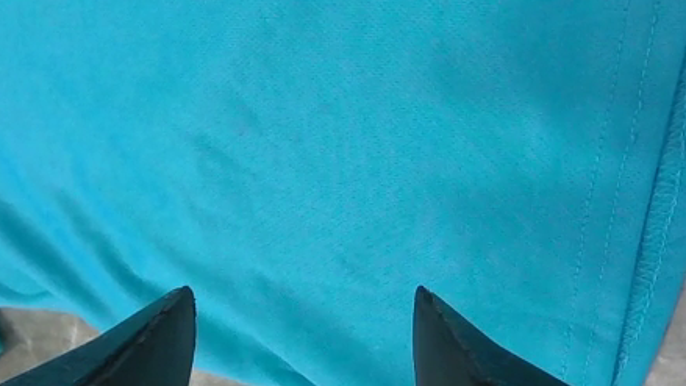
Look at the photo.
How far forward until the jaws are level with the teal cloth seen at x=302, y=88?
0.102 meters
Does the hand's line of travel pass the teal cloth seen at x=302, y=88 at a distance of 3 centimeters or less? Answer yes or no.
yes
